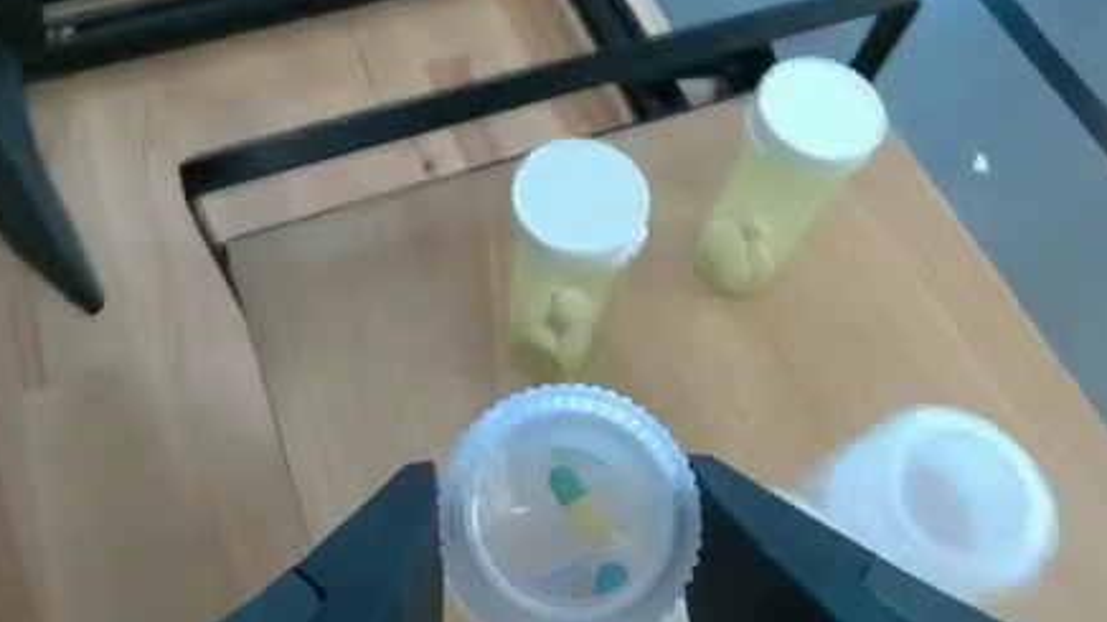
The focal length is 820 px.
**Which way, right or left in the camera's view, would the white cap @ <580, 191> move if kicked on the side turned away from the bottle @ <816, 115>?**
right

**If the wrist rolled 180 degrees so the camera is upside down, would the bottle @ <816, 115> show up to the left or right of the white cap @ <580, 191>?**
left

